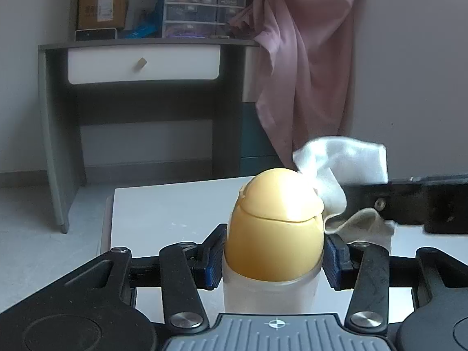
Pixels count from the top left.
1. Which of the rounded yellow cap at [276, 229] or the white drawer at [119, 62] would be the wrong answer to 'which is bigger in real life?'
the rounded yellow cap
2. From a fixed spot the same distance from both, which of the rounded yellow cap at [276, 229] or the white drawer at [119, 62] would need more zoom to fill the frame?
the rounded yellow cap
3. If the camera pans right, will the white drawer at [119, 62] drift toward the middle of the frame?
no
